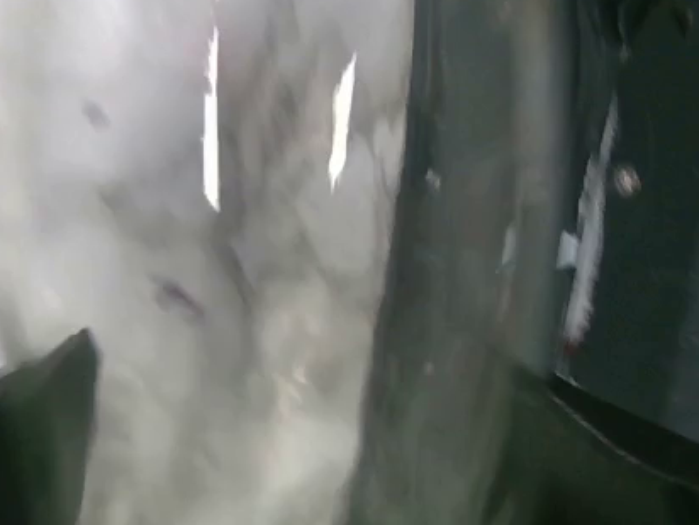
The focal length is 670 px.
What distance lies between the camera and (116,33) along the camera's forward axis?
24.7 cm

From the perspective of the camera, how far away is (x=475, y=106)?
0.29 m

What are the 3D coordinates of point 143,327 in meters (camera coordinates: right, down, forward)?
(-0.081, 0.025, 0.256)

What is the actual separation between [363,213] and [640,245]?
136 millimetres

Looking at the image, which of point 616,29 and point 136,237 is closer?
point 136,237

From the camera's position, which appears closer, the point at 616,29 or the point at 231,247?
the point at 231,247

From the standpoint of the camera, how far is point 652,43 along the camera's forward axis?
313 mm

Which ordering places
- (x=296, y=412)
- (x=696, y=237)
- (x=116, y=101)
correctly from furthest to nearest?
(x=696, y=237), (x=296, y=412), (x=116, y=101)

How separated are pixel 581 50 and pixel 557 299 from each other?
11.3 cm

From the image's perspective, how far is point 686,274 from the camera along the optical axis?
327mm

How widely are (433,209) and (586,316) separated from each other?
0.297 feet

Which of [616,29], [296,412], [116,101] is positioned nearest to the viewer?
[116,101]

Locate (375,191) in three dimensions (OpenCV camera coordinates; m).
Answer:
(0.011, -0.030, 0.282)

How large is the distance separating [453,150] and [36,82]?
0.557ft

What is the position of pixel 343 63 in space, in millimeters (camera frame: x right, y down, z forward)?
(-3, -81, 274)

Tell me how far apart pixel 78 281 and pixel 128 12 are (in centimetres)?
10.4

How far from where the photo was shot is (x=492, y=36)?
29.3 centimetres

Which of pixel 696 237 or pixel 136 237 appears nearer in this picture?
pixel 136 237

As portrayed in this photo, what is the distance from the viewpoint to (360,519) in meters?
0.28

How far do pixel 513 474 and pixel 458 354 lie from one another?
169mm

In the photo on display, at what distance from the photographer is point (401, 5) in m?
0.28

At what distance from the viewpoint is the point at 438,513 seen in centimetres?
28.3

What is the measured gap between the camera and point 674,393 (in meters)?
0.33
